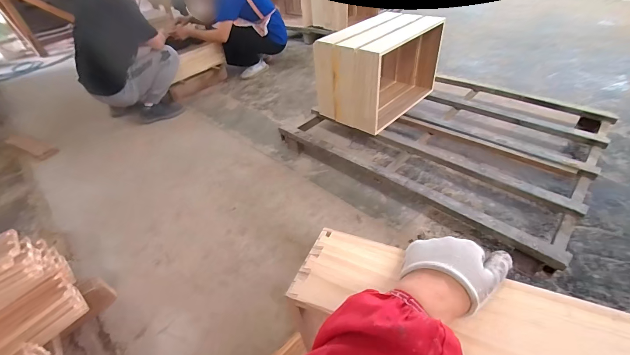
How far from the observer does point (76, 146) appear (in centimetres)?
167.3

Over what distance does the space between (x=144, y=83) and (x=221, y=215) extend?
3.416ft

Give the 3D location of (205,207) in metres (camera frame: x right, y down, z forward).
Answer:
(-0.457, 0.127, 1.229)

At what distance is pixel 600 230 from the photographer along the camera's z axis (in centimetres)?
101.5

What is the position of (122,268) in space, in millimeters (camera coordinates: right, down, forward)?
(-662, 315, 1021)

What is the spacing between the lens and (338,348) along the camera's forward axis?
25.9 centimetres

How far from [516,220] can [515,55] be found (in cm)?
153.4

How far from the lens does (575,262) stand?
921 mm

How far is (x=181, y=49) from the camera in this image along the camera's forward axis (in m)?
1.962

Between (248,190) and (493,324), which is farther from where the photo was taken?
(248,190)

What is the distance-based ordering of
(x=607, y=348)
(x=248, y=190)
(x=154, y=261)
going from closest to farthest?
(x=607, y=348), (x=154, y=261), (x=248, y=190)

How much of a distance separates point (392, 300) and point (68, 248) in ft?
4.311

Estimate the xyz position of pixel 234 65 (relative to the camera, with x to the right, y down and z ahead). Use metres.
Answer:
(-0.577, -0.802, 2.109)

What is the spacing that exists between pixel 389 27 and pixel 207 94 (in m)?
1.267

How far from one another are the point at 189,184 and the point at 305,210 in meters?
0.581

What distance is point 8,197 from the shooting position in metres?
1.415

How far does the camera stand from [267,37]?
2.036m

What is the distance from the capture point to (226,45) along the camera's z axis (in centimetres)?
198.3

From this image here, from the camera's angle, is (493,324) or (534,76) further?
(534,76)

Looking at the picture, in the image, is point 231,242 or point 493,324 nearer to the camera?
point 493,324

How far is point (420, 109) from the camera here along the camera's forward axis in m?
1.652

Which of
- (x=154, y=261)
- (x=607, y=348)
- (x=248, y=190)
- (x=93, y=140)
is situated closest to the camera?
(x=607, y=348)

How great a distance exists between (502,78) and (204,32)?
1977mm
